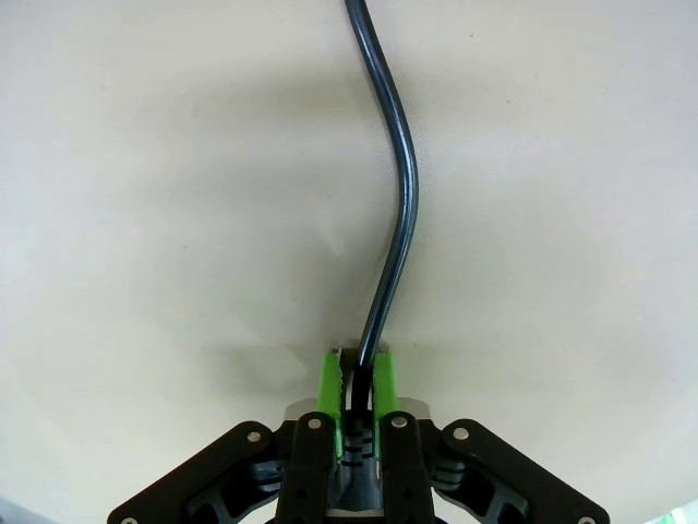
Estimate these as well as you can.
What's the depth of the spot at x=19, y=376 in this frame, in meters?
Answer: 0.176m.
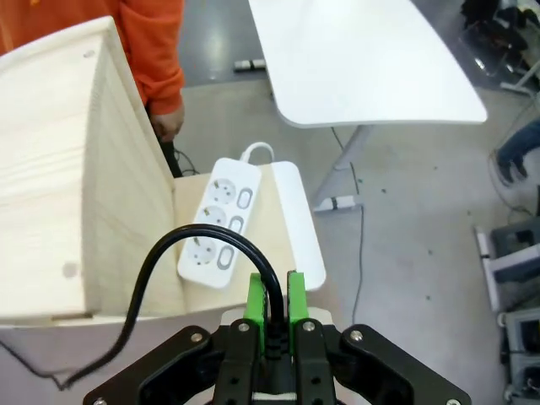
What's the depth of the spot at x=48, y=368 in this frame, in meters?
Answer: 0.365m.
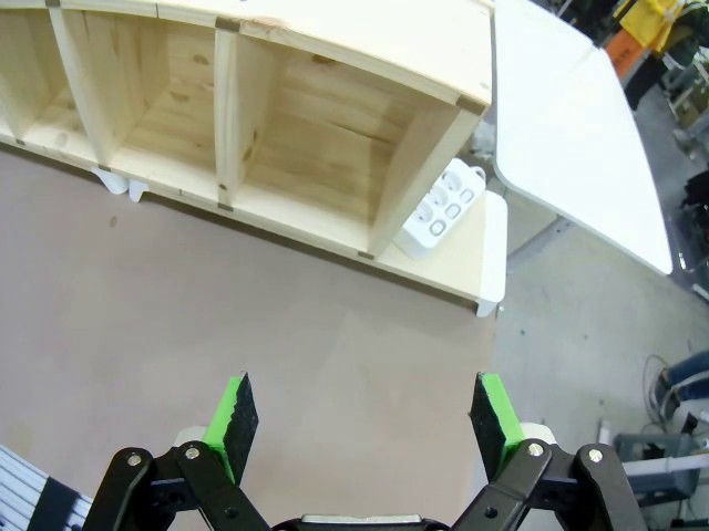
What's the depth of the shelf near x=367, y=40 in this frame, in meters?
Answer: 0.263m.
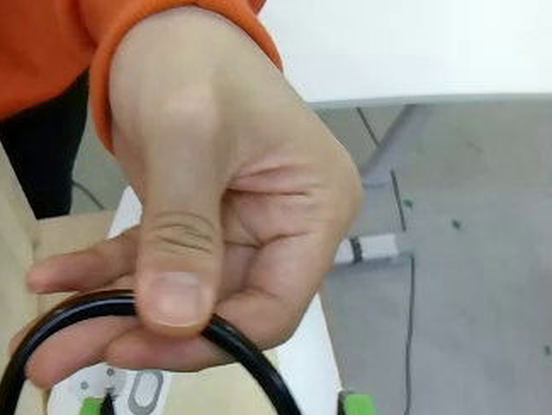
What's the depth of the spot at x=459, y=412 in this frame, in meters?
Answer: 1.416m.
